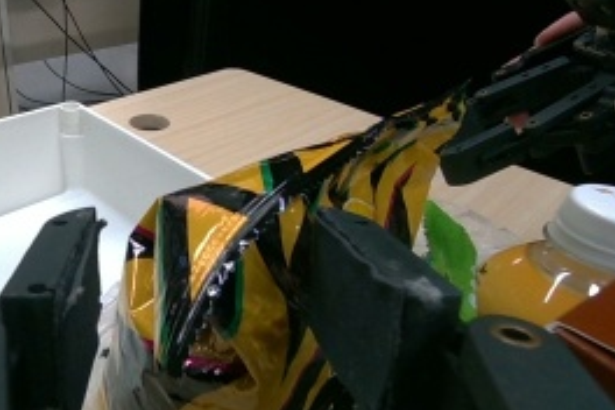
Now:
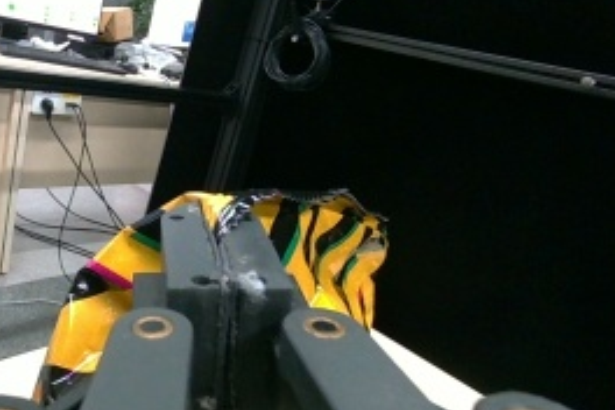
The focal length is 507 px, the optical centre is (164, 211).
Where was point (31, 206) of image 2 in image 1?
[31, 83]
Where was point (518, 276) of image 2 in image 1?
[501, 47]
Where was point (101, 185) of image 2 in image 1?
[93, 50]
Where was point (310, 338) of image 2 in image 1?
on the gripper
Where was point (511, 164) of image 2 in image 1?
out of view
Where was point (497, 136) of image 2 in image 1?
out of view
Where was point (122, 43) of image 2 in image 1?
out of view
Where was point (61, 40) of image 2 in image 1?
out of view
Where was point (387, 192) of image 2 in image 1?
out of view
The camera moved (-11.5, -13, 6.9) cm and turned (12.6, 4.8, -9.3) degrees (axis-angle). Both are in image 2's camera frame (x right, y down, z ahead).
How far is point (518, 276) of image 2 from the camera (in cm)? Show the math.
In image 1: (501, 47)
Lens distortion: small
Corrected for the turn = (501, 47) rotated by (-12.6, -4.8, 9.3) degrees = (445, 216)
Disparity in x = 445 - 518 = -73 px
Pixels from centre = 445 - 164 = 281 px
Depth = (focal length * move right - pixels from centre * move ahead) / disparity = (507 * (-11.5) - 281 * 6.9) / (-73) = (-5830.5 - 1938.9) / (-73) = -7769.4 / (-73) = 106.4 cm
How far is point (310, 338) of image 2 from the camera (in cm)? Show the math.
In image 1: it moves with the camera, so can't triangulate
Depth by eye ~ 7.0 cm
